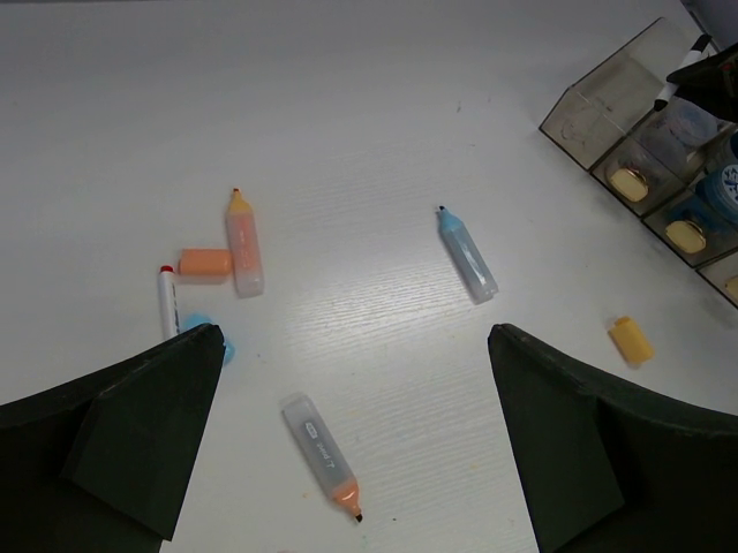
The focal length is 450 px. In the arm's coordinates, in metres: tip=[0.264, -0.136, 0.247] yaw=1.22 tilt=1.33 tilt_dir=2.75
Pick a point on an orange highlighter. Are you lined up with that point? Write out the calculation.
Orange highlighter: at (339, 484)
Spot straight below the gripper: (312, 425)
Gap right in the image ≈ 0.023 m
Gap up in the image ≈ -0.042 m
Image right, in the arm's axes = (cos(yaw), sin(yaw)) = (cos(1.22), sin(1.22)) = (0.344, 0.939)
Image up, in the arm's axes = (-sin(yaw), cos(yaw)) = (-0.939, 0.344)
Move = gap right · image right + gap up · image up = 0.023 · (0.344, 0.939) + (-0.042) · (-0.939, 0.344) = (0.047, 0.007) m
New position = tip + move = (0.264, -0.136) + (0.047, 0.007) = (0.311, -0.129) m
Distance to move = √(0.047² + 0.007²) = 0.048 m
Lined up (within 0.02 m)? 0.048 ≥ 0.02, so no
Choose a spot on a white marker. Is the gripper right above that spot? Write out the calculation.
White marker: at (167, 296)
Spot straight below the gripper: (312, 425)
Gap right in the image ≈ -0.123 m
Gap up in the image ≈ 0.099 m
Image right, in the arm's axes = (cos(yaw), sin(yaw)) = (cos(1.22), sin(1.22)) = (0.344, 0.939)
Image up, in the arm's axes = (-sin(yaw), cos(yaw)) = (-0.939, 0.344)
Move = gap right · image right + gap up · image up = -0.123 · (0.344, 0.939) + 0.099 · (-0.939, 0.344) = (-0.135, -0.081) m
New position = tip + move = (0.264, -0.136) + (-0.135, -0.081) = (0.129, -0.217) m
Distance to move = √((-0.135)² + (-0.081)²) = 0.157 m
Lined up (within 0.02 m)? 0.157 ≥ 0.02, so no
